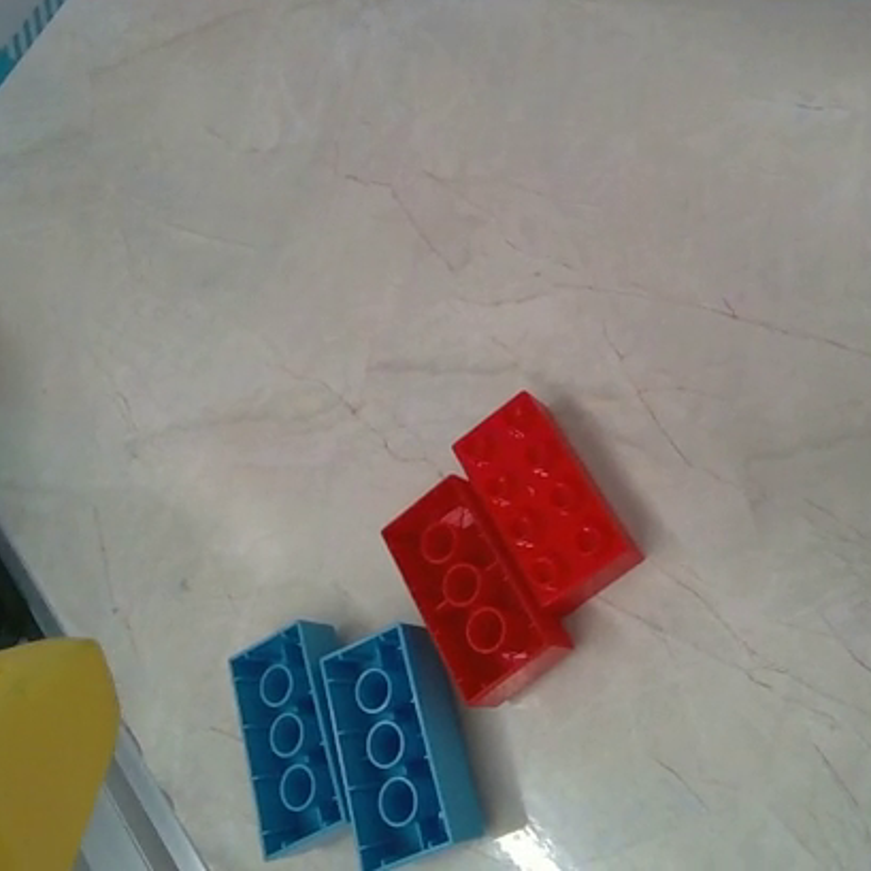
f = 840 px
To approach the red lego located at (563, 535) from the side facing the small light blue lego located at (392, 712), do I come in from the left or right, in the camera view?
A: right
B: left
B: left
Excluding the object nearer the right edge of the view, which one remains, the red lego located at (563, 535) or the small light blue lego located at (392, 712)?
A: the red lego
B: the small light blue lego
B: the small light blue lego
